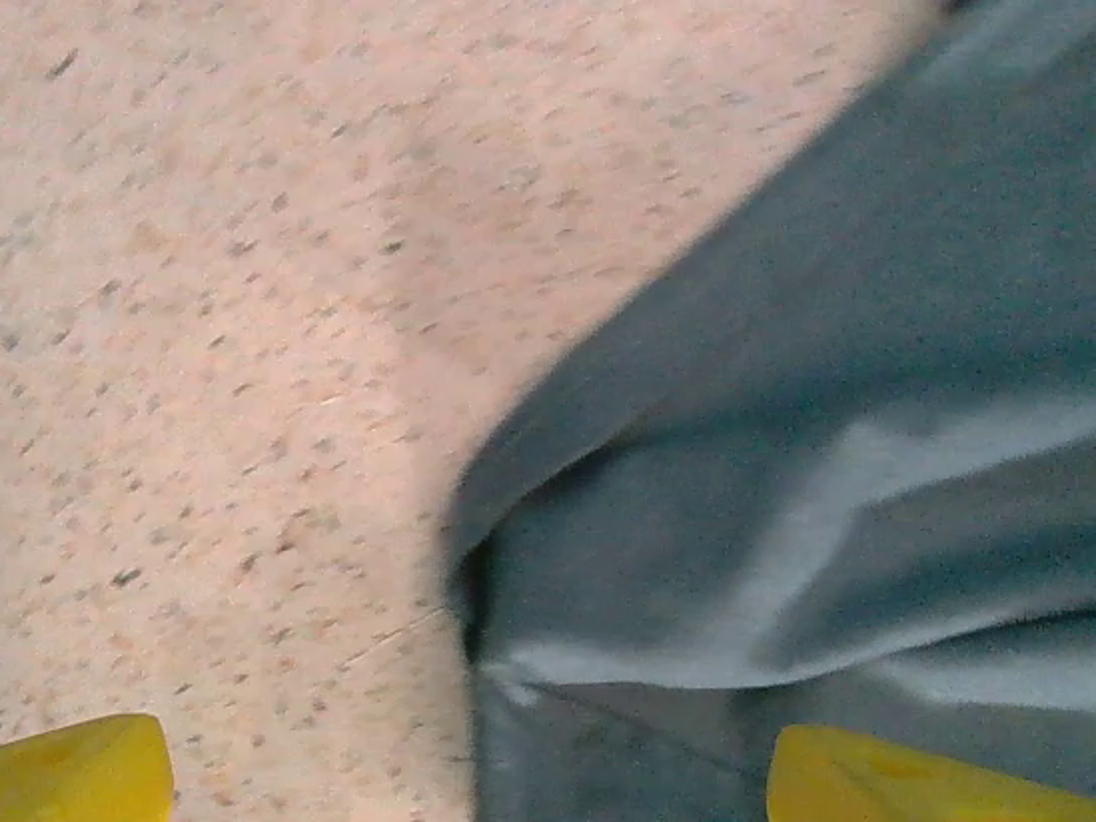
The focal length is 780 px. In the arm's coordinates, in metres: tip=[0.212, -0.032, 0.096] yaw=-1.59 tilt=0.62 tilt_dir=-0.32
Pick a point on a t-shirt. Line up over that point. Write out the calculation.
T-shirt: pixel (819, 501)
Spot straight below the gripper: (391, 671)
Gap right in the picture ~ 0.100 m
Gap up in the picture ~ 0.040 m
Picture right, in the arm's axes = (cos(yaw), sin(yaw)) = (cos(-1.59), sin(-1.59)) = (-0.019, -1.000)
Picture up, in the arm's axes = (-sin(yaw), cos(yaw)) = (1.000, -0.019)
Move = gap right * picture right + gap up * picture up = 0.100 * (-0.019, -1.000) + 0.040 * (1.000, -0.019) = (0.038, -0.101) m
New position = tip + move = (0.212, -0.032) + (0.038, -0.101) = (0.250, -0.133) m
Length of the move = sqrt(0.038**2 + (-0.101)**2) = 0.108 m
Lined up already (within 0.02 m)? 0.108 >= 0.02, so no
